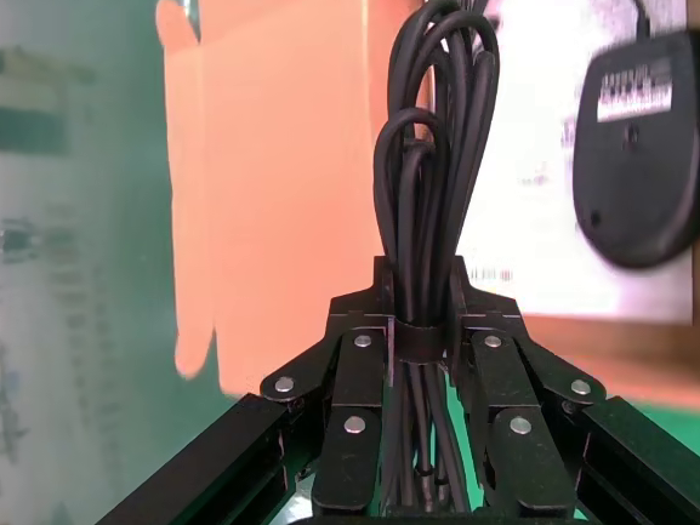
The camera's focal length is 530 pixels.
Estimate depth: point (279, 60). 14.0 inches, roughly.
Is point (347, 484) less than 7 inches from the camera? Yes or no? yes
So how far is point (340, 142) from point (312, 416)? Looks like 9.4 inches.
Let me know the depth of point (428, 421). Approximately 6.1 inches.
Say how far point (279, 60) is from point (428, 421). The distance is about 11.0 inches.
Work out how far point (451, 193) is from point (347, 484). roughly 3.3 inches
From this vantage point, how far off is point (340, 142)? Close to 12.8 inches.
